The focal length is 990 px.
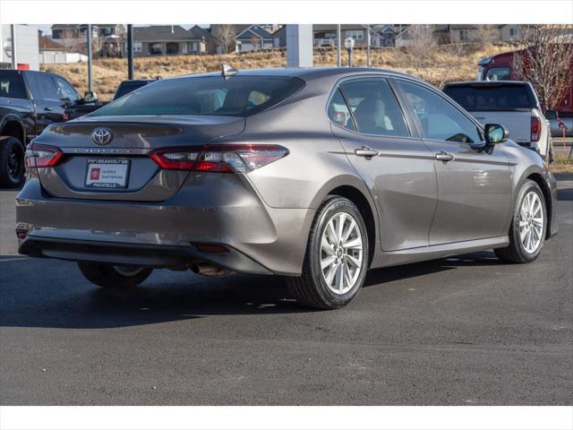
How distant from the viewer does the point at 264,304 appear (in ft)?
22.8

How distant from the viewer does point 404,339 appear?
5.81m

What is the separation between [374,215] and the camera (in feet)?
22.7

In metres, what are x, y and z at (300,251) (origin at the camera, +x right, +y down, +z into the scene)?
(0.09, 0.23, 6.24)

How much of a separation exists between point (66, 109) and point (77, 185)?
42.4 feet

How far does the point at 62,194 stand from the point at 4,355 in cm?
127

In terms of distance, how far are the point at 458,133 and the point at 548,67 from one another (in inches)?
597

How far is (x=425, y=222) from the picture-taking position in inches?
293

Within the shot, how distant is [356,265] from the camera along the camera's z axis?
677 cm

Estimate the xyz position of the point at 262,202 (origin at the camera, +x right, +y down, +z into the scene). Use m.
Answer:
(-0.14, -0.07, 6.02)

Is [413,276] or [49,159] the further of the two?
[413,276]

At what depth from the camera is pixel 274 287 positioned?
7.65m

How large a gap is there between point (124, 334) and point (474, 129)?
3780mm

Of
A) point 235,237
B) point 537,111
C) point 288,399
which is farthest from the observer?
point 537,111

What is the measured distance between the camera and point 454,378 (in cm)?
491

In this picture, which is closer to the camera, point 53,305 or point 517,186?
point 53,305

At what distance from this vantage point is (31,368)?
5.16 metres

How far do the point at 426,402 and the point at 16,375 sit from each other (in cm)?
207

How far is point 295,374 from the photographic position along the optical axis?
498cm

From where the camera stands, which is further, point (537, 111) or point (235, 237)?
point (537, 111)

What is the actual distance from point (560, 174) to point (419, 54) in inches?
2371

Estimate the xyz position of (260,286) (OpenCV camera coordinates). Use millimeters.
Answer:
(-205, 551, 7691)

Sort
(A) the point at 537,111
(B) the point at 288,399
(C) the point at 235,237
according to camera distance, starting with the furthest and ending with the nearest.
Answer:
(A) the point at 537,111, (C) the point at 235,237, (B) the point at 288,399
